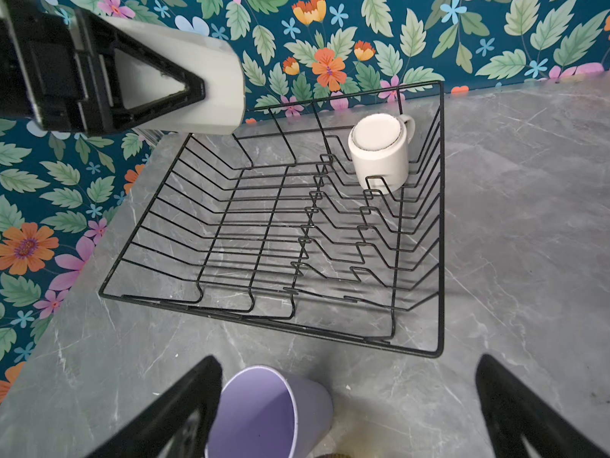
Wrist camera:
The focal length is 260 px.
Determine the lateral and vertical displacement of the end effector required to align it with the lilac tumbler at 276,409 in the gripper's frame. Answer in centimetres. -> You'd move 7.7 centimetres to the left and 23.2 centimetres down.
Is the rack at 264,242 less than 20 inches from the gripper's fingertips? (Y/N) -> Y.
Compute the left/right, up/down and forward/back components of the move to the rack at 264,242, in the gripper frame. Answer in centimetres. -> In the gripper frame, the offset from the fingertips to the rack at 264,242 is 14.1 centimetres to the left, 14.7 centimetres down and 33.4 centimetres forward.
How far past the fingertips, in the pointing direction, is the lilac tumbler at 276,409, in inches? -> Something like 4.6 inches.
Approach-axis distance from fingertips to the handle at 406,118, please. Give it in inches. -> Around 13.4 inches forward.
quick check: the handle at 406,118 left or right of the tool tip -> Should be right.
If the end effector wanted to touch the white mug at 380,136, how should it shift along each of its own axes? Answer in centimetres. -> The TCP reaches the white mug at 380,136 after a tool-frame translation of 5.2 centimetres to the right, 3.0 centimetres up and 30.0 centimetres forward.
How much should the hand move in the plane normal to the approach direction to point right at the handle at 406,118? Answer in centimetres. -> The alignment correction needed for the handle at 406,118 in the tool frame is 9.3 centimetres to the right and 4.7 centimetres up.
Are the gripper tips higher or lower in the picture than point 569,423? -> The gripper tips are higher in the picture.
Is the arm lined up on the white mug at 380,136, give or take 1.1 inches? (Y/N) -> N.
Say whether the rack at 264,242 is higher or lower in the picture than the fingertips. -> The rack at 264,242 is higher in the picture.
